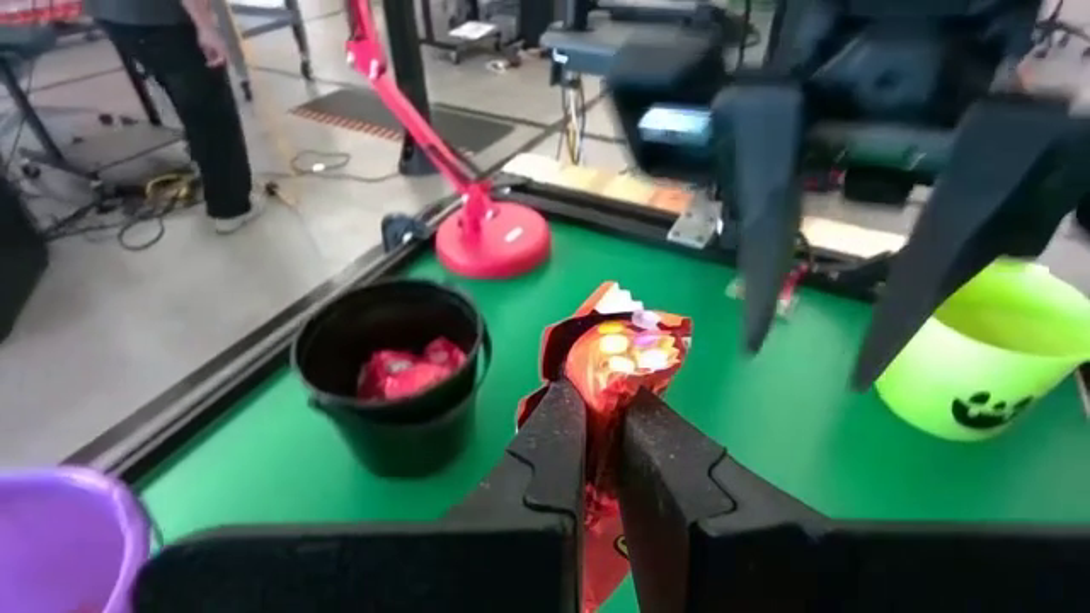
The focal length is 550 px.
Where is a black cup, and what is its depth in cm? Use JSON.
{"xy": [406, 433], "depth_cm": 40.3}
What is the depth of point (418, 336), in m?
0.508
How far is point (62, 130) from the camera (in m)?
2.993
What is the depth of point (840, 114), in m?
0.171
